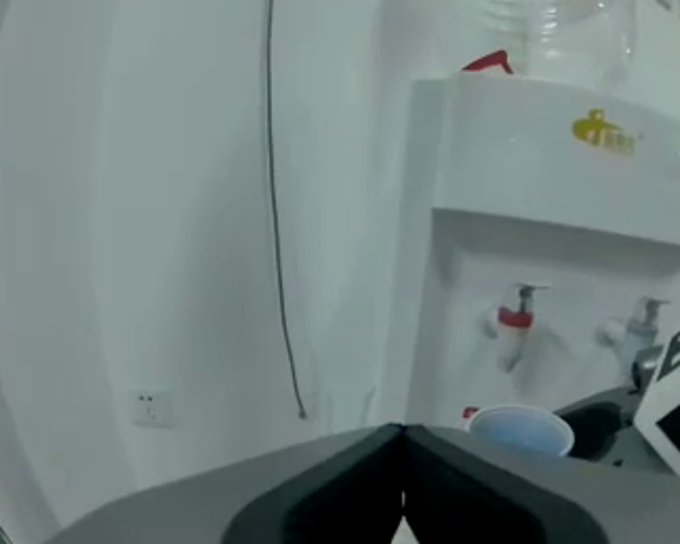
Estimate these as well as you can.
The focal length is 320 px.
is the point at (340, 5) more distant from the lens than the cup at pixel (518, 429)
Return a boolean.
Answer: true
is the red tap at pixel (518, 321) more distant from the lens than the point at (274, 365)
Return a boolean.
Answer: false
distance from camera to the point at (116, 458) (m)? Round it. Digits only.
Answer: 0.54
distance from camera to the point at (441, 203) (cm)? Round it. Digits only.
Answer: 21
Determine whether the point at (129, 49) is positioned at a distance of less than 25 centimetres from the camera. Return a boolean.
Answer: false
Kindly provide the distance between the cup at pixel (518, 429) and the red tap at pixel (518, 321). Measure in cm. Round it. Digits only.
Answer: 9
